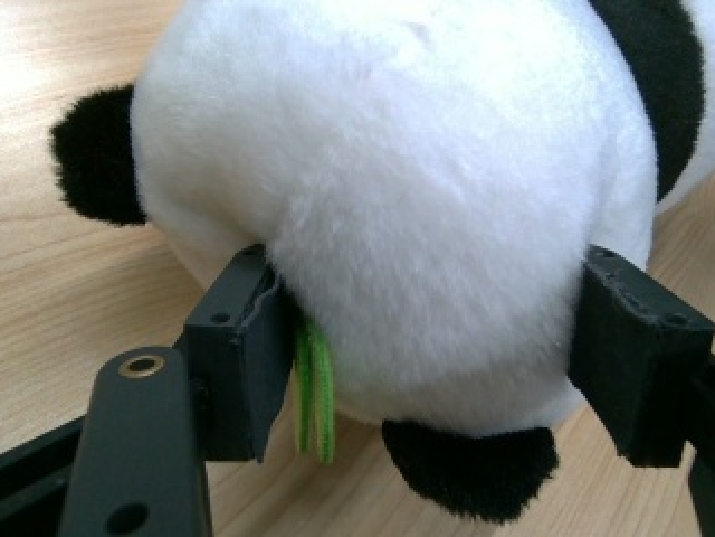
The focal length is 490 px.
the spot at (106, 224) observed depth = 16.1 cm.
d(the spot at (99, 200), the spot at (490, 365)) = 10.8 cm.
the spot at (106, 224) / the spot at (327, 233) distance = 11.1 cm.
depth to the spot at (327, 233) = 8.3 cm.
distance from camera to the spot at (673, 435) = 7.1 cm.
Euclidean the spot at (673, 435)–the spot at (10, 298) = 16.1 cm.
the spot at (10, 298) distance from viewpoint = 13.9 cm.
